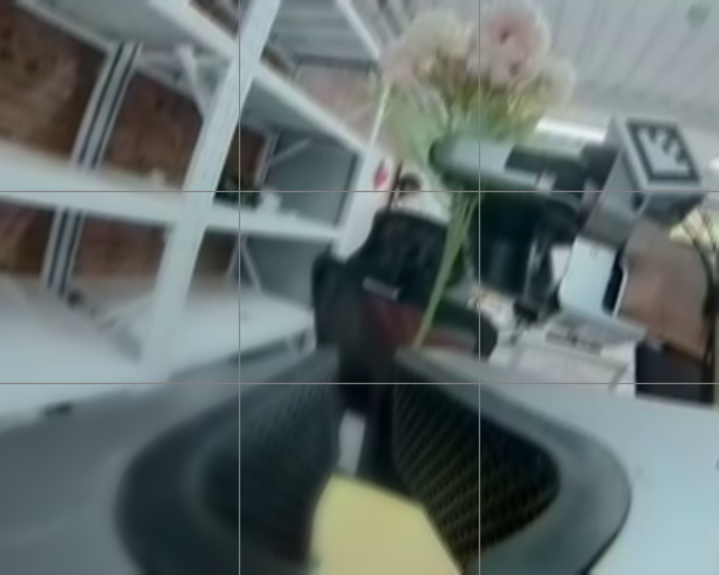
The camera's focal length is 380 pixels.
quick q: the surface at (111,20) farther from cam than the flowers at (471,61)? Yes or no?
Yes.
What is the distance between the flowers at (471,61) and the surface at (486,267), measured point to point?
Approximately 6.0 inches.
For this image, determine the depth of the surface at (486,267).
It's 10.8 inches away.
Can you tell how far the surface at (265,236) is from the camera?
Roughly 75.5 inches.
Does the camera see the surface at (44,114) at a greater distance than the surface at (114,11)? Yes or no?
Yes.
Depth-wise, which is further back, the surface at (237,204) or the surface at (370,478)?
Probably the surface at (237,204).
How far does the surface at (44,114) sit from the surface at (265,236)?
It's about 46.0 inches.
